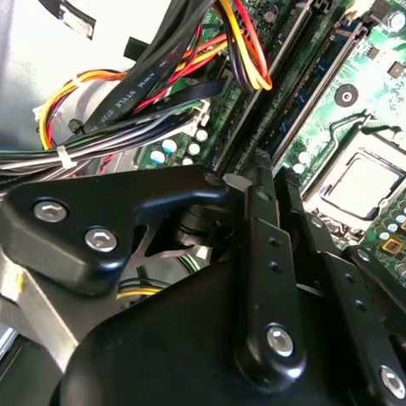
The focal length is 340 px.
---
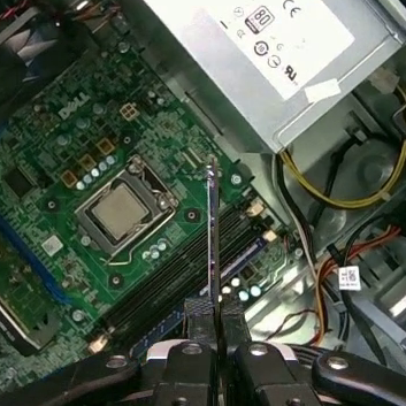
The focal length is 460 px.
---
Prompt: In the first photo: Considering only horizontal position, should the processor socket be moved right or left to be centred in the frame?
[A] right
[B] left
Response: B

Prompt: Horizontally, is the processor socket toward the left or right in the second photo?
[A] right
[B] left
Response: B

